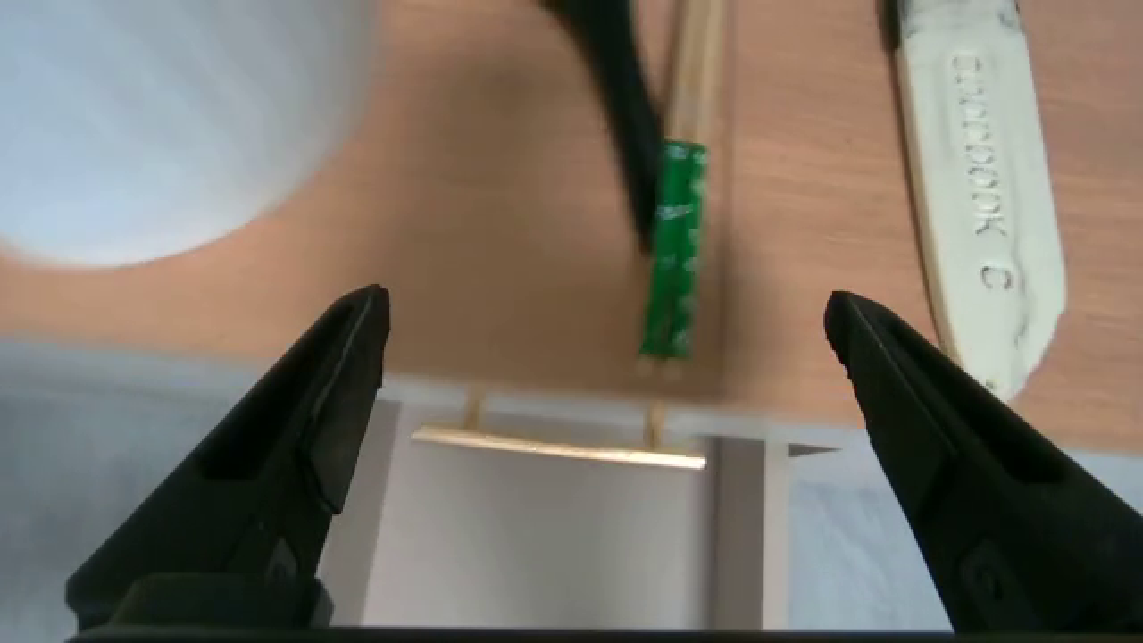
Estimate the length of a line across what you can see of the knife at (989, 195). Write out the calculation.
True span ~ 5.0 cm
Edge pixels: (915, 206), (1051, 186)
Apparent span = sqrt((1051 - 915)**2 + (206 - 186)**2) = 137 px
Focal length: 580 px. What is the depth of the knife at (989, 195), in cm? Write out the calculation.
Depth = focal length * true span / apparent span = 580 * 5.0 / 137 = 21.2 cm
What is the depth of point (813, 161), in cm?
22.6
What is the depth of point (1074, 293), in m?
0.21
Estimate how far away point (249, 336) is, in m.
0.20
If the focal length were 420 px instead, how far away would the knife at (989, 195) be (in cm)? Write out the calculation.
Depth = focal length * true span / apparent span = 420 * 5.0 / 137 = 15.3 cm
